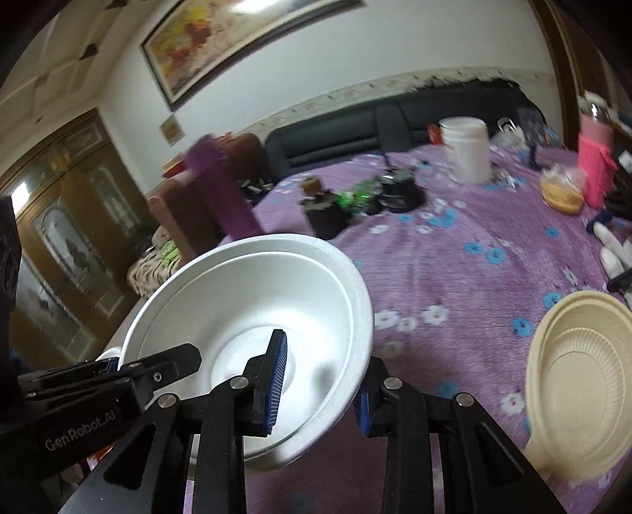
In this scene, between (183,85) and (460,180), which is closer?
(460,180)

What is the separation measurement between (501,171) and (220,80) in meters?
2.055

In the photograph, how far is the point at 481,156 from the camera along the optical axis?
0.291 metres

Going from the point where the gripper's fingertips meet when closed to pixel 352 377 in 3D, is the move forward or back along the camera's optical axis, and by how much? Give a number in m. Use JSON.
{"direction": "back", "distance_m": 0.049}

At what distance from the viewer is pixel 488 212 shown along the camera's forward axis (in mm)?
267

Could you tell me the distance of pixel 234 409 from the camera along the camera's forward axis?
65mm

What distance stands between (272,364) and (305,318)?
0.065 m

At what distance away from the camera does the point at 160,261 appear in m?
1.822

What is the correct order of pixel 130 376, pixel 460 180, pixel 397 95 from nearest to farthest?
pixel 130 376, pixel 460 180, pixel 397 95

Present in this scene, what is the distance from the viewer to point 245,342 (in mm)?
168

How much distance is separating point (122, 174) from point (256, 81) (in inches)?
91.71

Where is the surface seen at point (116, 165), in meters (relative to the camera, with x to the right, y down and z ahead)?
(-2.604, -1.436, 2.198)

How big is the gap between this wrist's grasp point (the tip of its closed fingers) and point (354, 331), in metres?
0.038

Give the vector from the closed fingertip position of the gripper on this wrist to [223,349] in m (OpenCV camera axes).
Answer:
(-0.068, 0.021, 0.039)

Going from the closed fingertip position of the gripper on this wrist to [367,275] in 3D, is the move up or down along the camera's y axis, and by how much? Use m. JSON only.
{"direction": "up", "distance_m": 0.033}

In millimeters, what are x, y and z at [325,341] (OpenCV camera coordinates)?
(8, 41, 141)

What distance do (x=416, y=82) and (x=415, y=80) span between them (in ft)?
0.049

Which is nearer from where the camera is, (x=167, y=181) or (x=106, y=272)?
(x=167, y=181)

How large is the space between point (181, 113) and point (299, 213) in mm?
2225

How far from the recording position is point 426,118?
1017 mm

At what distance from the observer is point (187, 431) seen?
60mm

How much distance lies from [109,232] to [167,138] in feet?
4.601

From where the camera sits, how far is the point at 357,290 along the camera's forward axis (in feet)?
0.368

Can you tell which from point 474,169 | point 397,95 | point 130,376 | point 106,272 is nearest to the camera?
point 130,376

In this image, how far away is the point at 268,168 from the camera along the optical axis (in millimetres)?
1583

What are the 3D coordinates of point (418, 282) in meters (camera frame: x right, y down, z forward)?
(0.113, 0.010, 0.242)

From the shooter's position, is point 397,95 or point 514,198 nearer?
point 514,198
